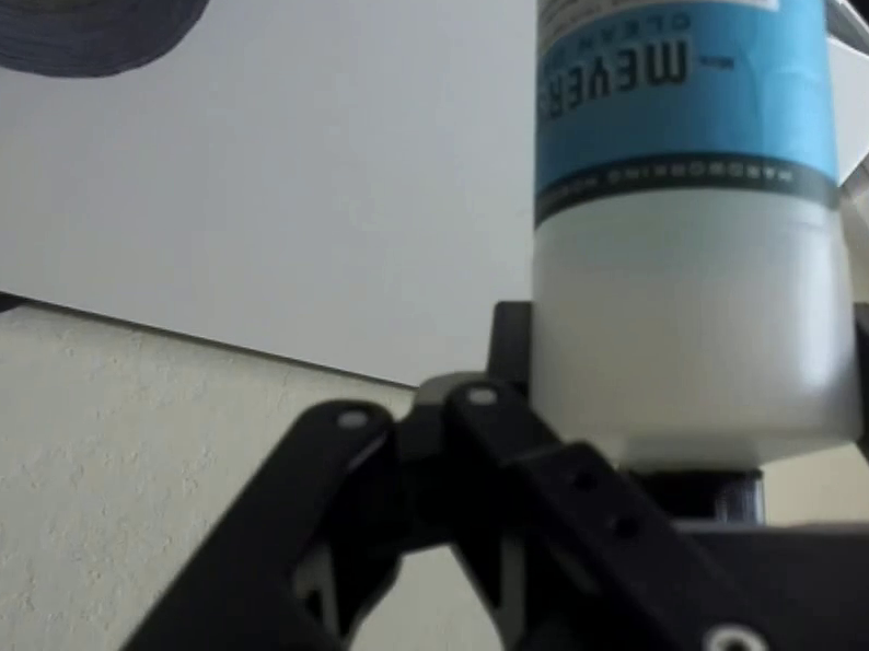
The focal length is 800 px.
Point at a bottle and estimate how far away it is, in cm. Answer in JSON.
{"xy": [692, 370], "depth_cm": 12.9}
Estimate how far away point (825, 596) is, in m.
0.086
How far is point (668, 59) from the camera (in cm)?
14.1
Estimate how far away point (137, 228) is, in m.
0.486
